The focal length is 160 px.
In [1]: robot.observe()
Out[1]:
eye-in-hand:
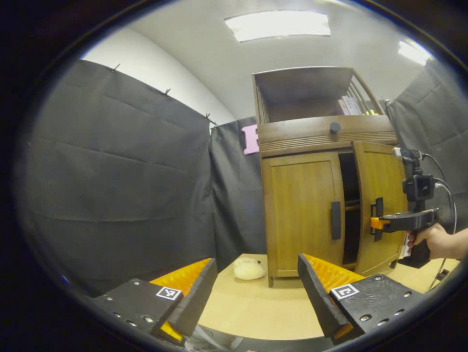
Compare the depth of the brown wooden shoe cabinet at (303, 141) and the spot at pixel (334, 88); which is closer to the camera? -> the brown wooden shoe cabinet at (303, 141)
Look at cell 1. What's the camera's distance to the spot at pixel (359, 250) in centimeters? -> 32.2 cm
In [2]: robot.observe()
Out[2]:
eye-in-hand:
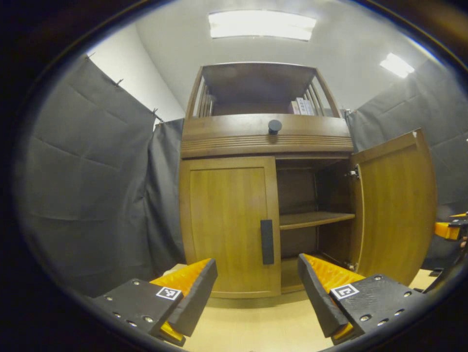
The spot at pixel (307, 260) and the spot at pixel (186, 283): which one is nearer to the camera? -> the spot at pixel (186, 283)
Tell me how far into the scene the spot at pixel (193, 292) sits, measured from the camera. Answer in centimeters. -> 8.2 cm
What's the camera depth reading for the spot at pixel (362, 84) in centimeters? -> 48.6 cm
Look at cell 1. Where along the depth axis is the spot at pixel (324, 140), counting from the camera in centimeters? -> 44.6 cm
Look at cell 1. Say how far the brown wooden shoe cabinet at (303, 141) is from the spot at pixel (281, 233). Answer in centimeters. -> 35.7 cm
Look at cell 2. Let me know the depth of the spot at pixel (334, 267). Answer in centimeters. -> 9.2 cm
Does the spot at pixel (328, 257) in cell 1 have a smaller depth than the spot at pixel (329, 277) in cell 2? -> no
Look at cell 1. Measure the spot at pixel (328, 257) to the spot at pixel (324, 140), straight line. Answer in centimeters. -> 44.7 cm
